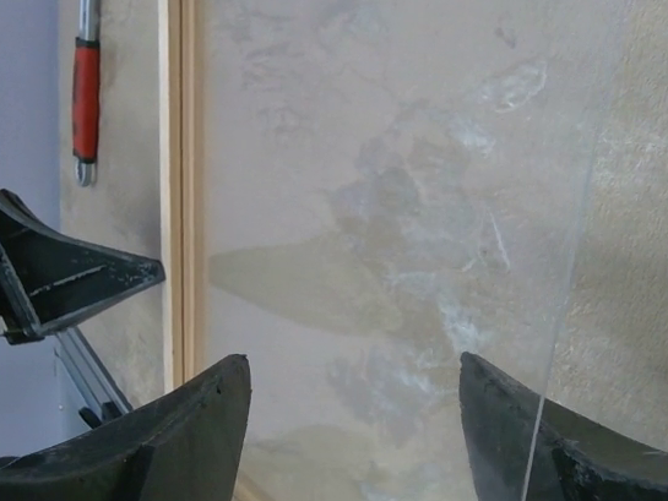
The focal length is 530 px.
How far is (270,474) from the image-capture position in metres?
0.315

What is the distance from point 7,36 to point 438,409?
1.947 feet

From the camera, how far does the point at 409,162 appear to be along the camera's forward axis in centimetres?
21.2

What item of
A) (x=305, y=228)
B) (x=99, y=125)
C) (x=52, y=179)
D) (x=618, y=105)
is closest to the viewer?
(x=618, y=105)

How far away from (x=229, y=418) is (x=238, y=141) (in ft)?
0.711

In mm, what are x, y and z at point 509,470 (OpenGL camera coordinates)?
(33, -42, -97)

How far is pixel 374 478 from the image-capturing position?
0.794 ft

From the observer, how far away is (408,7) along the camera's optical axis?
0.679 feet

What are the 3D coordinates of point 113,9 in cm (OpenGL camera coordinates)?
(-18.0, 19.7, -44.9)

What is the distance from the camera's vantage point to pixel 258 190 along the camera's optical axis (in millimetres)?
300

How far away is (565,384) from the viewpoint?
0.546ft

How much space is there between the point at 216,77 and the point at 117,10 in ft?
0.587

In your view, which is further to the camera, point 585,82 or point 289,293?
point 289,293

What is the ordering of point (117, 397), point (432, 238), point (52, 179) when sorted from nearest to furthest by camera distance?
point (432, 238)
point (117, 397)
point (52, 179)

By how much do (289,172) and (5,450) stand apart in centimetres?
67.1

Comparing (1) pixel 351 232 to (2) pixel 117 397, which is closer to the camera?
(1) pixel 351 232

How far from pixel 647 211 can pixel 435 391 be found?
4.13 inches

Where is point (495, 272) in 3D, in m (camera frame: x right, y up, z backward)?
(0.057, -0.008, -0.184)

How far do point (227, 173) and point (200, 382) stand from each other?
22.5cm

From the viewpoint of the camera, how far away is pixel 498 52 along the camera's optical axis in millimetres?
178

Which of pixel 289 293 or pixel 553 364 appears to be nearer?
pixel 553 364

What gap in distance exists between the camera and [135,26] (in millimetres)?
419

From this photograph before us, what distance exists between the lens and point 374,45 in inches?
8.77
